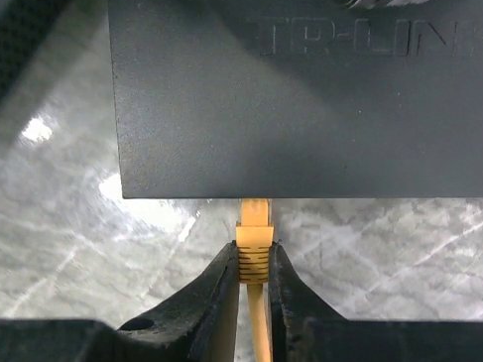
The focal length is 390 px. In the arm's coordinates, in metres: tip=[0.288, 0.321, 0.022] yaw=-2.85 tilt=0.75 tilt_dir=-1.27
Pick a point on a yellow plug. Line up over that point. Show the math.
Yellow plug: pixel (254, 229)
Where the gripper would land: (253, 253)
Error right in the image: about 0.001 m
Error up in the image: about 0.011 m
Image right, in the arm's axes = (cos(yaw), sin(yaw)) = (cos(-2.85), sin(-2.85)) = (-0.958, -0.287)
Image up, in the arm's axes = (-sin(yaw), cos(yaw)) = (0.287, -0.958)
Move = error right * image right + error up * image up = 0.001 * (-0.958, -0.287) + 0.011 * (0.287, -0.958) = (0.002, -0.011) m
Target = tip + move = (0.288, 0.321) + (0.002, -0.011) = (0.290, 0.310) m
Length of the move = sqrt(0.002^2 + (-0.011)^2) = 0.011 m
Lined up before moving (within 0.02 m)? 0.011 < 0.02, so yes
